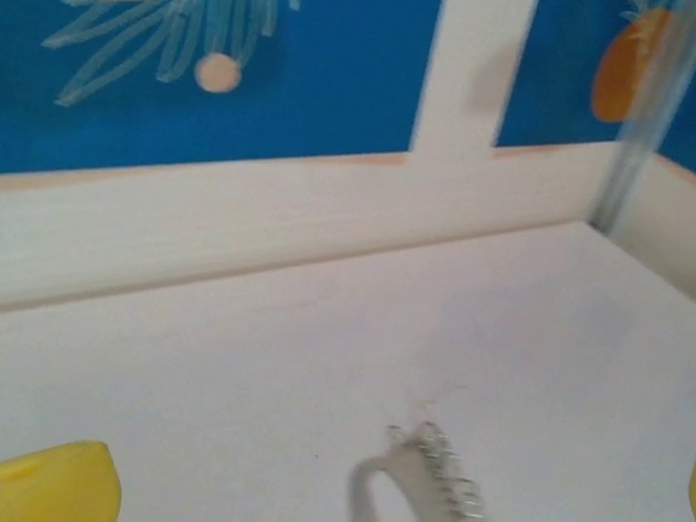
Of pixel (590, 340) and pixel (110, 509), the one nearer the lens is pixel (110, 509).
The straight-line distance between pixel (385, 439) and pixel (590, 340) is 29.1 centimetres.
The estimated depth of pixel (521, 63) from the camera is 66.6 centimetres.
The range from the camera to pixel (575, 67) is 70.8 centimetres.
